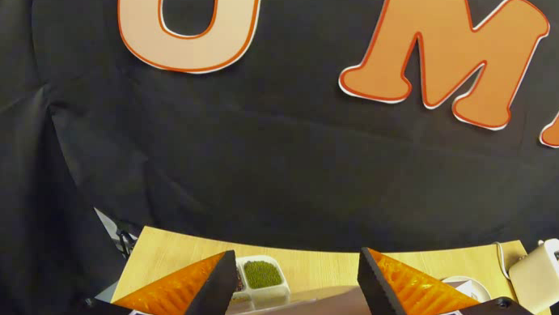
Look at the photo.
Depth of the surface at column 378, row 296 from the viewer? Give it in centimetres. Somewhere near 10.3 centimetres.
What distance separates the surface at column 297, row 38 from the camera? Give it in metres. Close to 0.342 metres.
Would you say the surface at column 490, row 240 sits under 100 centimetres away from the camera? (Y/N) Y.
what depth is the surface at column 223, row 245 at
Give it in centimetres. The surface at column 223, row 245 sits about 58.0 centimetres away.
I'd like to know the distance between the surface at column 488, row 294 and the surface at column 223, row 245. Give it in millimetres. Around 681 millimetres.
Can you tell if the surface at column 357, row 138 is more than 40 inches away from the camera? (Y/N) N.
